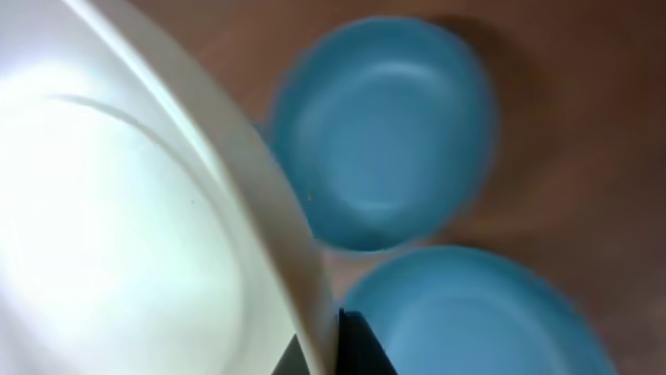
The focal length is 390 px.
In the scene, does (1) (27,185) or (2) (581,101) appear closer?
(1) (27,185)

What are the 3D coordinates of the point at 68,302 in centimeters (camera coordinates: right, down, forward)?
(-9.1, 3.9, 13.4)

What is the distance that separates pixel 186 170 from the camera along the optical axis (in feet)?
0.335

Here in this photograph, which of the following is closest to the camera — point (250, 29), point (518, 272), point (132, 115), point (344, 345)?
point (344, 345)

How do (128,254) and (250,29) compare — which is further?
(250,29)

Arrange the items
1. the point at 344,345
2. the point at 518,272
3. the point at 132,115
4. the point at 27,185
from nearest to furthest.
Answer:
the point at 344,345 → the point at 132,115 → the point at 27,185 → the point at 518,272

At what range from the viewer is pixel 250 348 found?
0.116 metres

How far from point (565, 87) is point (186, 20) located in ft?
1.399

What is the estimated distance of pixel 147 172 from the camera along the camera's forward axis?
0.349 feet

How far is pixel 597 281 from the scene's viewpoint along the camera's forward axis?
0.270 m

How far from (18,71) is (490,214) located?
0.301 meters

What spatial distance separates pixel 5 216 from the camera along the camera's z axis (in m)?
0.129

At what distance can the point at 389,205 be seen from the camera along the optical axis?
35.3cm

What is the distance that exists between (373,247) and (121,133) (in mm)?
262

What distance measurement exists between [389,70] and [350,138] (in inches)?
2.93

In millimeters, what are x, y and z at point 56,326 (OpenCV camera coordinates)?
(-100, 50, 140)

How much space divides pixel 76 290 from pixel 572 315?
11.78 inches

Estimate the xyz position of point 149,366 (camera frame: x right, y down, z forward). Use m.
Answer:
(-0.062, 0.061, 0.132)

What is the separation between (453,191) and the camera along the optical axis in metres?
0.326

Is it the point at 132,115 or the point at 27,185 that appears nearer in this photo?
the point at 132,115

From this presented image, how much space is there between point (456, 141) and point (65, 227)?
0.289 metres

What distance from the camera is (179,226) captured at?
109 millimetres

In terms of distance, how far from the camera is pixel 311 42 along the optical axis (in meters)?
0.425
